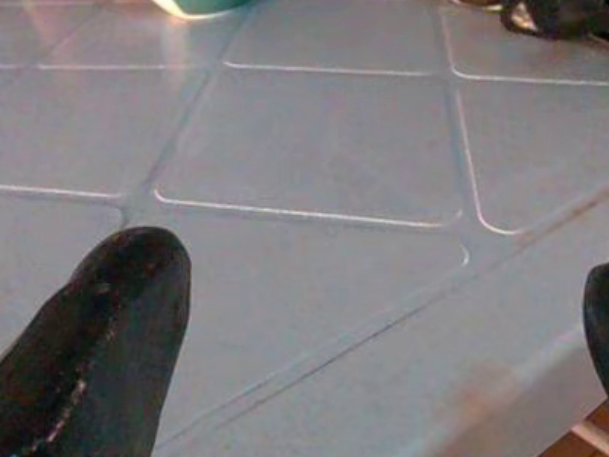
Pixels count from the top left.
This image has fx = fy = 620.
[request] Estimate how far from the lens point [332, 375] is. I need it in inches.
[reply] 5.8
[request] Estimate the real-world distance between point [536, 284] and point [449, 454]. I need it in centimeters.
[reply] 5.4
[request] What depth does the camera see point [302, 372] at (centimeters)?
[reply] 14.9
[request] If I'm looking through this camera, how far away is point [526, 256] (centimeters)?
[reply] 17.2
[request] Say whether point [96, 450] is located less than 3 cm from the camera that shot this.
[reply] no
